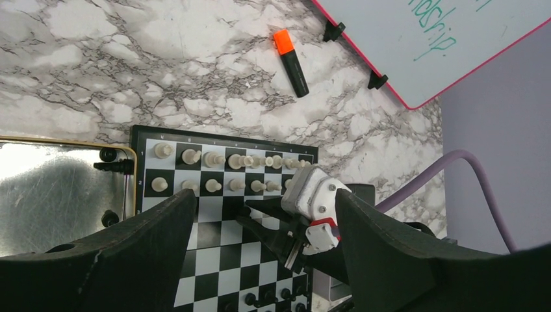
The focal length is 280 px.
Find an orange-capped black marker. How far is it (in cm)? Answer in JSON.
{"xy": [286, 49], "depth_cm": 42.8}
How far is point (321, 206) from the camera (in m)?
0.216
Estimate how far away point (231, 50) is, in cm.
38.8
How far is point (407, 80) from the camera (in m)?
0.579
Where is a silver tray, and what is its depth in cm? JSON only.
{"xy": [58, 193], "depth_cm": 26.9}
